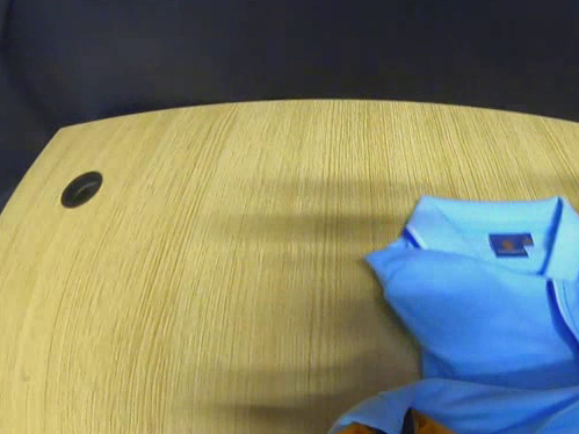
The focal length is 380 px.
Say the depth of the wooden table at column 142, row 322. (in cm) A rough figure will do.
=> ~30 centimetres
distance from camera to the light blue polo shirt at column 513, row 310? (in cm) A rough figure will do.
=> ~24 centimetres
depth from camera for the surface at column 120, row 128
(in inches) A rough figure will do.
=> ~20 inches
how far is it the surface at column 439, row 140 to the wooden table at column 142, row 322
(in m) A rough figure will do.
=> ~0.38 metres
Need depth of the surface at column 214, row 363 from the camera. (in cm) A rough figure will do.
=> ~27 centimetres
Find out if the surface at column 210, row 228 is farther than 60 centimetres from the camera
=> No
